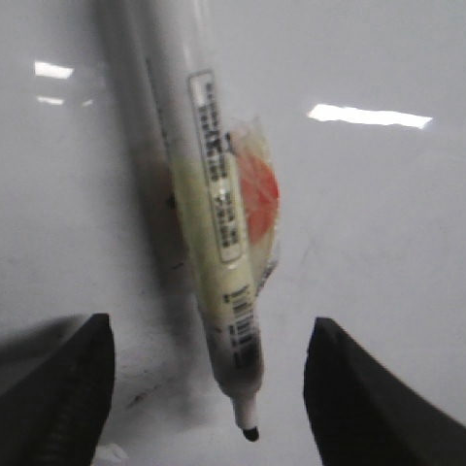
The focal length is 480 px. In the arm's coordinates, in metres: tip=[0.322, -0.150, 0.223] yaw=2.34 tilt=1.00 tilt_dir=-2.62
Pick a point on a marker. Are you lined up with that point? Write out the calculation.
Marker: at (215, 244)
Spot straight below the gripper: (208, 353)
Error right in the image ≈ -0.009 m
Error up in the image ≈ 0.015 m
Image right, in the arm's axes = (cos(yaw), sin(yaw)) = (cos(2.34), sin(2.34)) = (-0.696, 0.718)
Image up, in the arm's axes = (-sin(yaw), cos(yaw)) = (-0.718, -0.696)
Move = error right * image right + error up * image up = -0.009 * (-0.696, 0.718) + 0.015 * (-0.718, -0.696) = (-0.005, -0.017) m
Goal = tip + move = (0.322, -0.150) + (-0.005, -0.017) = (0.317, -0.167) m
Length of the move = sqrt((-0.005)^2 + (-0.017)^2) = 0.018 m
Lined up (within 0.02 m)? 0.018 < 0.02, so yes
